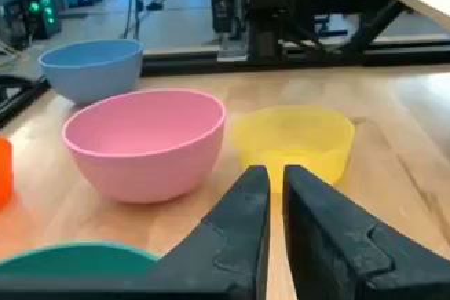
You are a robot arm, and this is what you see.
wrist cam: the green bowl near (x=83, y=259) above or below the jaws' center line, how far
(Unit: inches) You need 4.2 inches down.
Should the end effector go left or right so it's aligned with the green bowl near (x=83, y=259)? My answer: left.
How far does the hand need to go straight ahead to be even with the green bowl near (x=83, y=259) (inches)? Still 4.3 inches.
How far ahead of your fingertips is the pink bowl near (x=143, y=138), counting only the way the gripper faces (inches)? About 13.3 inches along the axis.
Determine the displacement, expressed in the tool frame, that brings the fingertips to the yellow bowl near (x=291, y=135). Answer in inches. Go 1.8 inches right, 5.1 inches down and 13.7 inches forward.
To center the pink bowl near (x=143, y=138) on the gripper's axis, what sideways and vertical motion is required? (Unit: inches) The alignment correction needed for the pink bowl near (x=143, y=138) in the gripper's frame is 4.3 inches left and 5.1 inches down.
